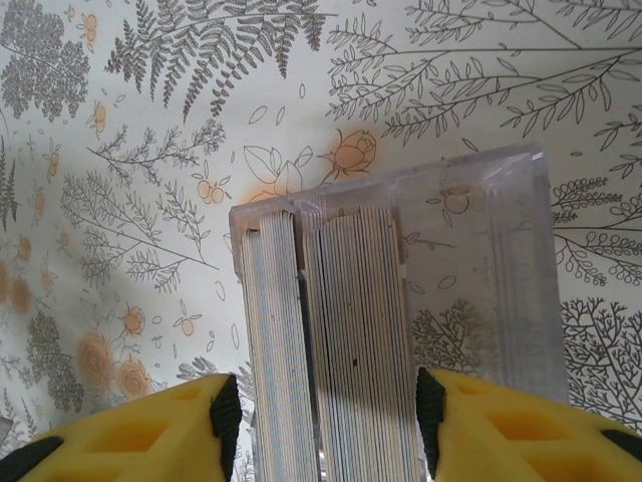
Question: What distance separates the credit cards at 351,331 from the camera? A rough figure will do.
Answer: 10 centimetres.

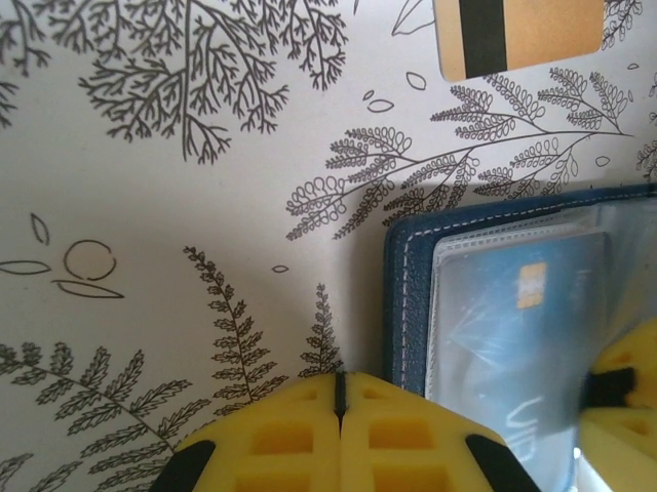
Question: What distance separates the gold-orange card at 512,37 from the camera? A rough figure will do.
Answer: 9 centimetres.

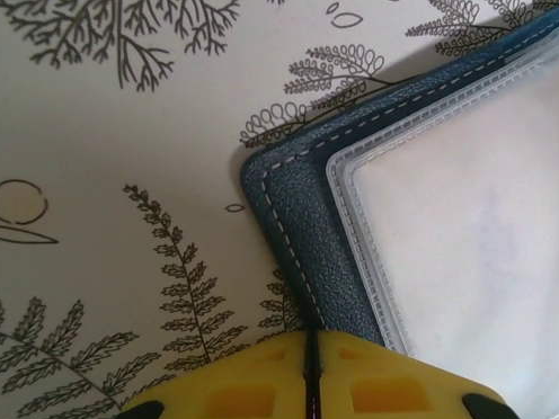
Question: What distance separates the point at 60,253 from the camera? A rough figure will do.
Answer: 7 centimetres.

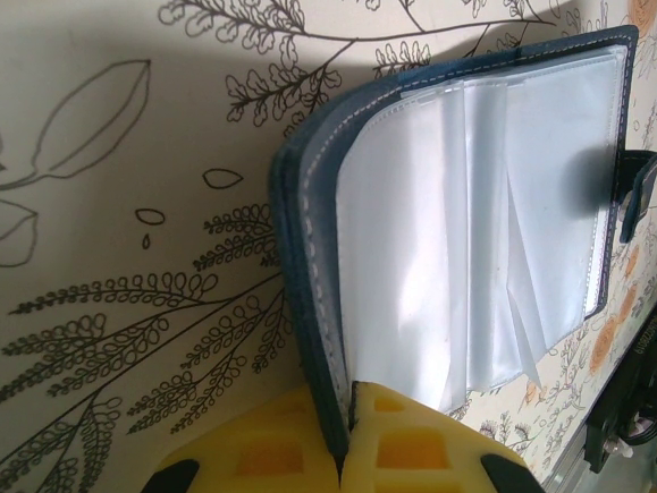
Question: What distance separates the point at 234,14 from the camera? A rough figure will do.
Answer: 7 centimetres.

